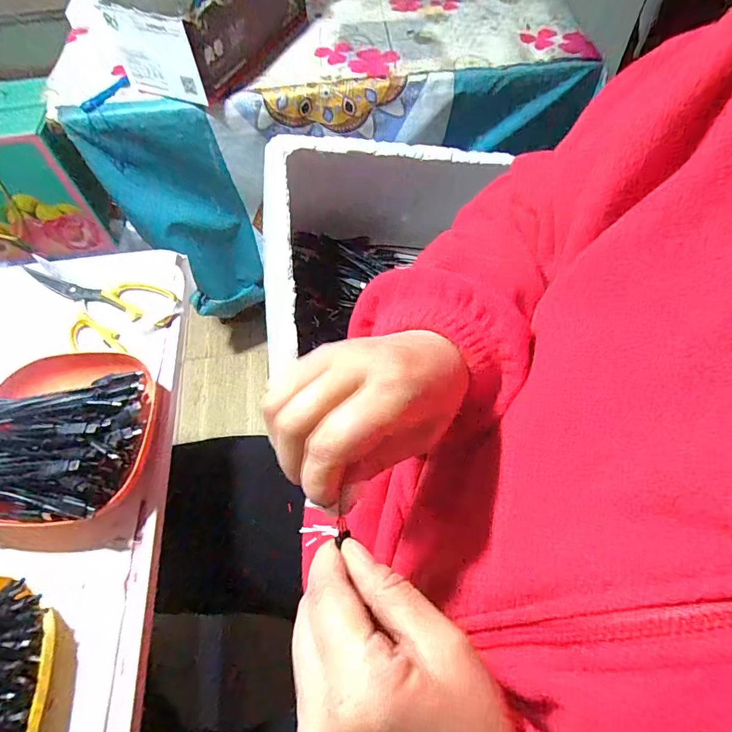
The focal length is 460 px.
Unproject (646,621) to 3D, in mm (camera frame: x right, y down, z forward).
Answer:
(108, 98, 176)

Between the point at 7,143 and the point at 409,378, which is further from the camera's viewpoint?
the point at 7,143

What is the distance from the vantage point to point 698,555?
17.1 cm

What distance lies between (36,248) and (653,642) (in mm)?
1028

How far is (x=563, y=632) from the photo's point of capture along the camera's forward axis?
7.84 inches

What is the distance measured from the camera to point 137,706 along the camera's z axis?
0.964 feet

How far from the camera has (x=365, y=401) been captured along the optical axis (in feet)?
0.68

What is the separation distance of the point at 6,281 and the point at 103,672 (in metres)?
0.38

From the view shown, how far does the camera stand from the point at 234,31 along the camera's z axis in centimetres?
54.3

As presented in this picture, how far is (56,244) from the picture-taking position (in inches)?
33.22

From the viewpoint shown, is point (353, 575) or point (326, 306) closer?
point (353, 575)

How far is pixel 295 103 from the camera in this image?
588 mm

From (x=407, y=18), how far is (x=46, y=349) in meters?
0.63

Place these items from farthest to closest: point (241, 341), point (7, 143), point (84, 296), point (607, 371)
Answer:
point (241, 341) > point (7, 143) > point (84, 296) > point (607, 371)

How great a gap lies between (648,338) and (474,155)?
0.47 meters

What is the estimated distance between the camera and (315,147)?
1.802 ft

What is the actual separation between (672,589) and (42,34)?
0.96 m

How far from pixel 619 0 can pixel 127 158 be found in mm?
1124

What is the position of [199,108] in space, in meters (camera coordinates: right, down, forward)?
(-0.209, -0.322, 0.572)

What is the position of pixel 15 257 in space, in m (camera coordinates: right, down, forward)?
(-0.648, -0.201, 0.846)

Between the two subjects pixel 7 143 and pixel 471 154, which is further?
pixel 7 143

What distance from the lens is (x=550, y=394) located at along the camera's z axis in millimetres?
259

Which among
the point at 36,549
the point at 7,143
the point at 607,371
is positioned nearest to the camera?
the point at 607,371
